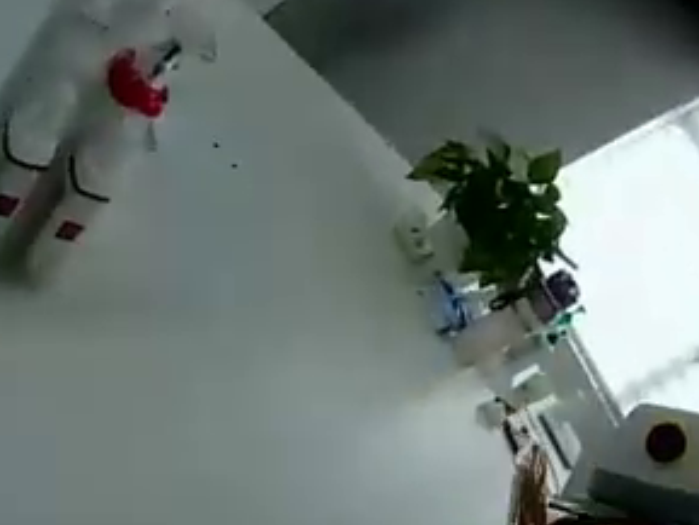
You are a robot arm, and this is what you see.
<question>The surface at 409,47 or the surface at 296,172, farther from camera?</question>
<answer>surface at 409,47</answer>
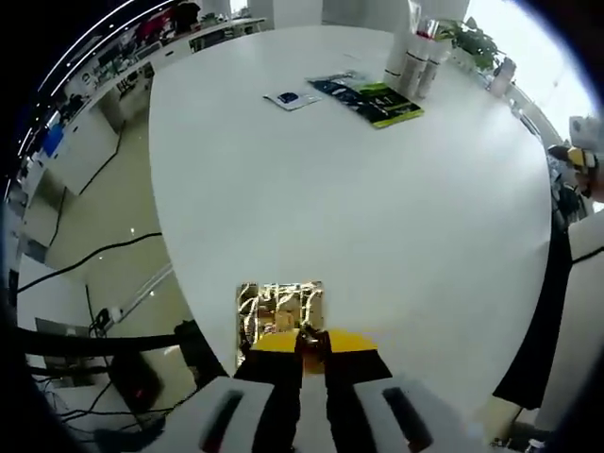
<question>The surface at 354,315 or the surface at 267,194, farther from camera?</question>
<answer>surface at 267,194</answer>
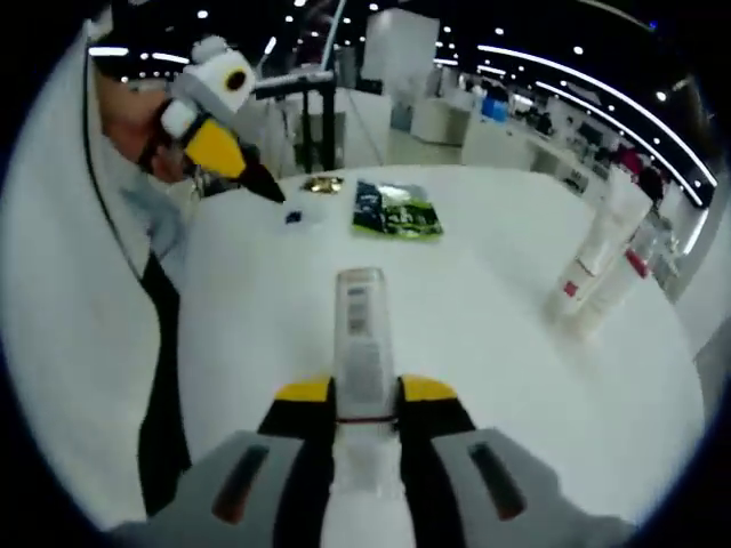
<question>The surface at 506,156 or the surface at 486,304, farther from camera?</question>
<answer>surface at 506,156</answer>
